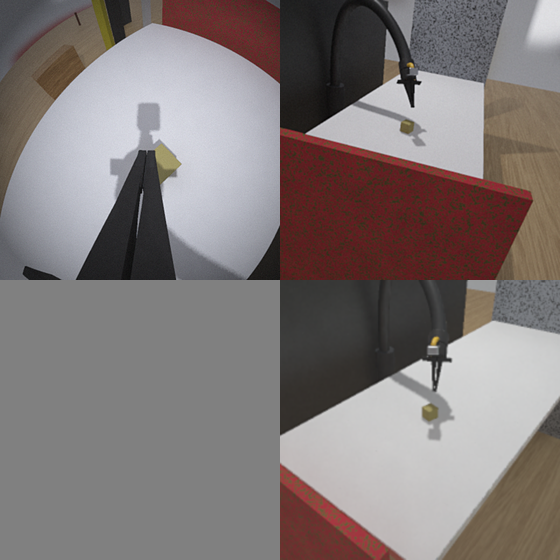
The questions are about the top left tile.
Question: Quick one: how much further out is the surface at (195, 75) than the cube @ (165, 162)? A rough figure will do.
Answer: 88 mm

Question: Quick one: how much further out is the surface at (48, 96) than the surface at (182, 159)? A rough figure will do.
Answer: 1012 mm

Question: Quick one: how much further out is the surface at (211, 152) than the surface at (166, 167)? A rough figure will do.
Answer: 34 mm

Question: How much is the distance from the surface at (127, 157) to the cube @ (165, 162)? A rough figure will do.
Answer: 71 mm

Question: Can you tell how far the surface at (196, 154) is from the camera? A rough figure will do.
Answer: 199 mm

